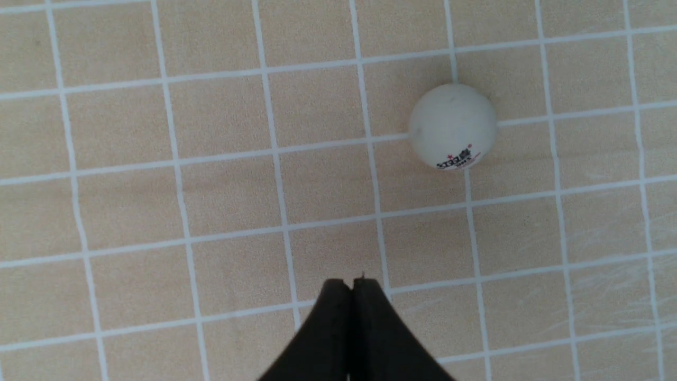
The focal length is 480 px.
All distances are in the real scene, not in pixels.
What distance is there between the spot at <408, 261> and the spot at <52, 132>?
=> around 7.2 in
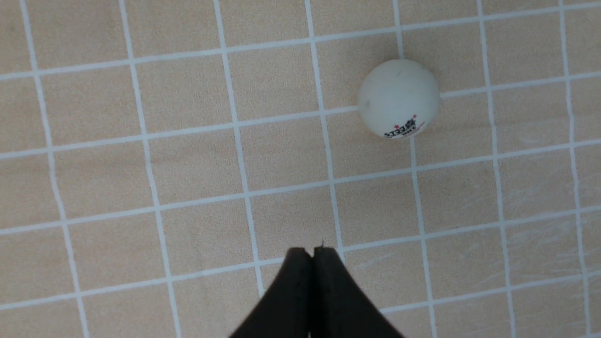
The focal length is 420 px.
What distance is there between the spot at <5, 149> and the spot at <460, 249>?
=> around 9.9 in
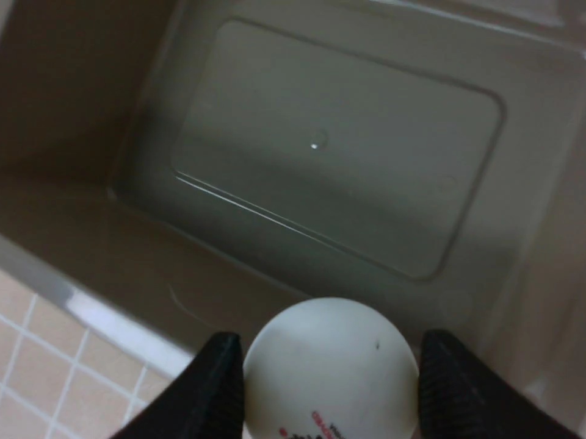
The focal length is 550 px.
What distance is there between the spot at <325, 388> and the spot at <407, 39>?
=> around 9.1 in
